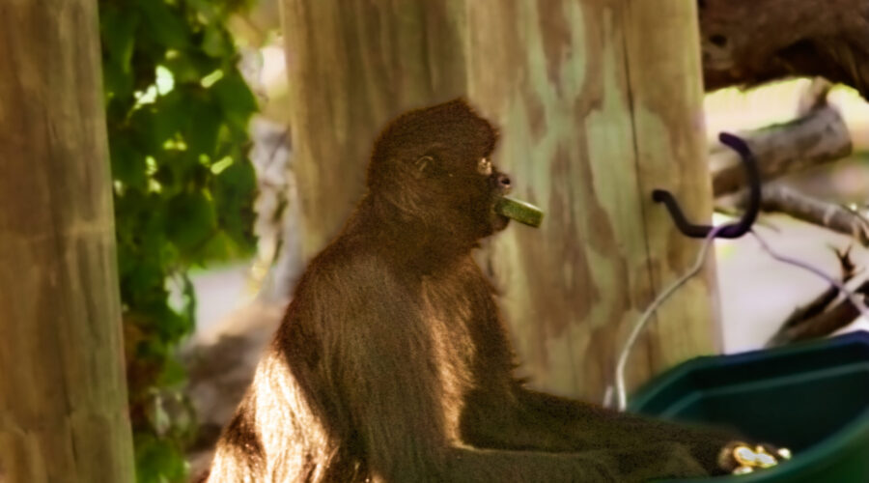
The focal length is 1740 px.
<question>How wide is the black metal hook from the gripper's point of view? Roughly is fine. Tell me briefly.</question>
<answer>About 0.1 m.</answer>
